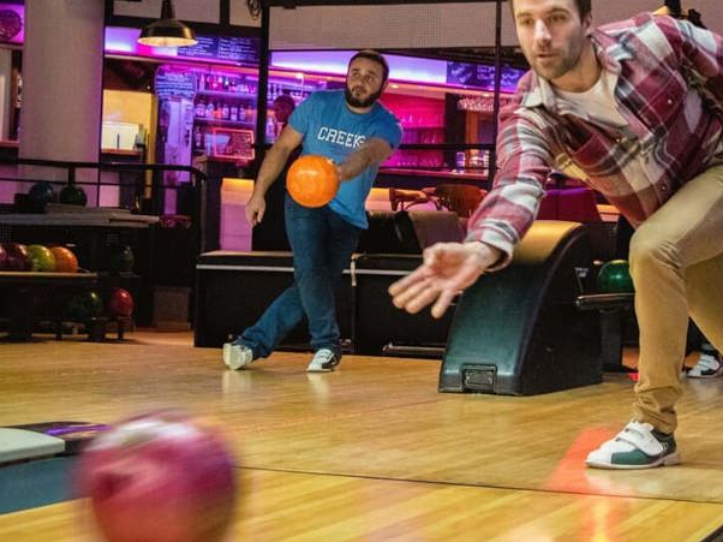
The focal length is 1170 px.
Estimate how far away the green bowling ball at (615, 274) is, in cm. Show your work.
Edge pixels: (596, 279), (632, 279)
Actual size ≈ 15.5 cm
Size in pixels = 632 - 596 = 36 px
Depth = focal length × actual size / size in pixels = 1170 × 15.5 / 36 = 503.8 cm
